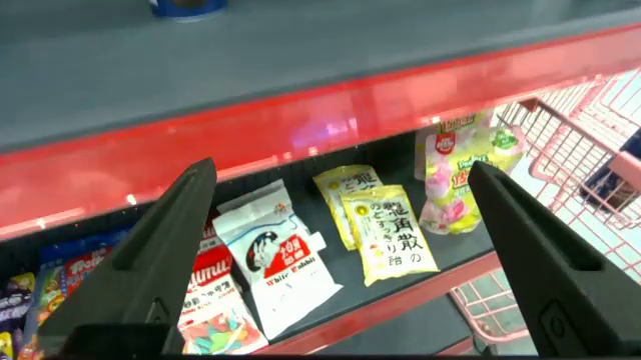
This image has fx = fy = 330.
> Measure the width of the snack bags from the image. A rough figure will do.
12cm
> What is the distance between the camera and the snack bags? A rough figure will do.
59cm
